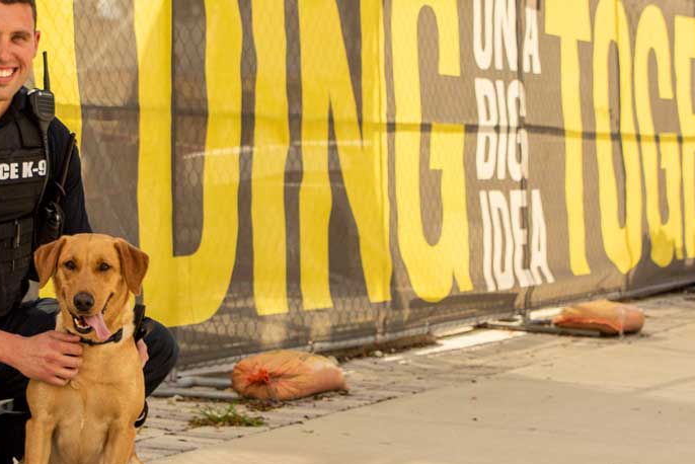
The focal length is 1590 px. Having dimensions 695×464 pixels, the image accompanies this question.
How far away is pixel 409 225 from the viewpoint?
10.5 m

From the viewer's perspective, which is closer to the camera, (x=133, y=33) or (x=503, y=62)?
(x=133, y=33)

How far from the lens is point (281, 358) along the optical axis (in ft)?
27.4

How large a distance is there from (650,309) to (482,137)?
138 inches

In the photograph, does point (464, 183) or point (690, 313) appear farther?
point (690, 313)

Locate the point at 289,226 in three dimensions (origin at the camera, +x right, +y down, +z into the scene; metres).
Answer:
(-0.34, -0.03, 9.17)

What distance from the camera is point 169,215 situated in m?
8.14

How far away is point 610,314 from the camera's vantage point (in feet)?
38.2

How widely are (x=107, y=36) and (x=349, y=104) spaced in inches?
93.3

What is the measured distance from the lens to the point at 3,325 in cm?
541

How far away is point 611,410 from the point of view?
26.9ft

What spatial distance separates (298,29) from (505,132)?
9.52ft

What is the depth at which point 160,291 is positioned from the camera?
8065 mm

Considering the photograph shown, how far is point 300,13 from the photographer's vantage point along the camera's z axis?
930 cm

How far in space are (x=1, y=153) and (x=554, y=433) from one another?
3371 mm

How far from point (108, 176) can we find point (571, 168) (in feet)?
19.7

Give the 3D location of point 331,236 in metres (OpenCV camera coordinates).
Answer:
(-0.09, 0.03, 9.59)

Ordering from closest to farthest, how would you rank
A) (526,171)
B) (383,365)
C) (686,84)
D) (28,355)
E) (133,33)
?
(28,355)
(133,33)
(383,365)
(526,171)
(686,84)

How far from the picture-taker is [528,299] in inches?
477

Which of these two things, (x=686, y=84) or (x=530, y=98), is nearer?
(x=530, y=98)

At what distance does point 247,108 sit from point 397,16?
6.26ft

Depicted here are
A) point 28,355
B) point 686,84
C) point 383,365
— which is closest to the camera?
point 28,355

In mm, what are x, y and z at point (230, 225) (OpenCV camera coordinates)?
(-635, -36, 8627)
